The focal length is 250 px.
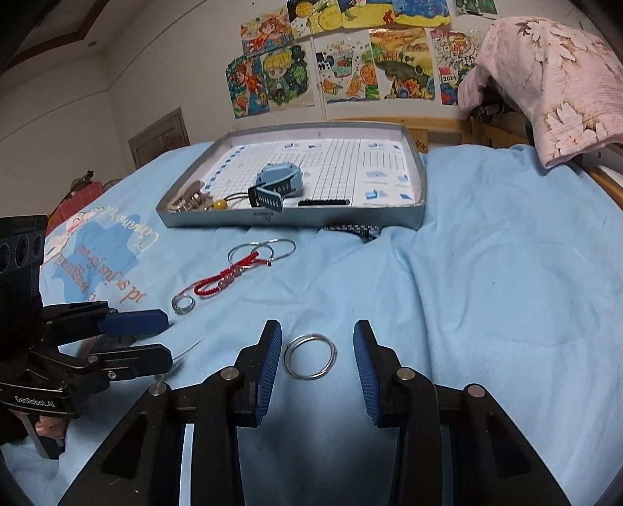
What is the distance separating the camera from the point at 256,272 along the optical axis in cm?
21.0

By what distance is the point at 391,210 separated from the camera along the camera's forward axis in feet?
0.73

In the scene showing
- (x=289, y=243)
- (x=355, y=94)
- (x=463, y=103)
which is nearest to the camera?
(x=289, y=243)

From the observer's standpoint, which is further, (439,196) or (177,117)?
(177,117)

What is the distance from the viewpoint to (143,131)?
1.58 meters

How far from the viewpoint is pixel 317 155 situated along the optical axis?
14.79 inches

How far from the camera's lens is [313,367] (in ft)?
0.40

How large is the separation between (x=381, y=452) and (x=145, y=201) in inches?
18.73

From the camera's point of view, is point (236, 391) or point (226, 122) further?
point (226, 122)

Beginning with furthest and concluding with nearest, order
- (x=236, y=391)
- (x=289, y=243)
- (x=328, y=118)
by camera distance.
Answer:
(x=328, y=118), (x=289, y=243), (x=236, y=391)

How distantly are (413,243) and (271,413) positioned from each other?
158mm

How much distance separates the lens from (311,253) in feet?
0.72

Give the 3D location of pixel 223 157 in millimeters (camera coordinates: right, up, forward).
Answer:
(-172, 187, 436)

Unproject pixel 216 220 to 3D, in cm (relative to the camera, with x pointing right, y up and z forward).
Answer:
(-11.6, 4.1, 28.5)

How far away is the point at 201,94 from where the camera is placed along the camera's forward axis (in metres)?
1.23

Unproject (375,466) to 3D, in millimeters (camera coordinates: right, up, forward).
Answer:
(27, -90, 72)

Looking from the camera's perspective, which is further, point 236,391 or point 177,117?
point 177,117

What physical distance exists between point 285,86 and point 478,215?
48.20 inches

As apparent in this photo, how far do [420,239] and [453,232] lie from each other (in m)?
0.04

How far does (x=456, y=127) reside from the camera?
82.7 centimetres

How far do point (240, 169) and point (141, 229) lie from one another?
0.19 m

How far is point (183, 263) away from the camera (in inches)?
9.65

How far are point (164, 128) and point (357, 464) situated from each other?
210.8 centimetres
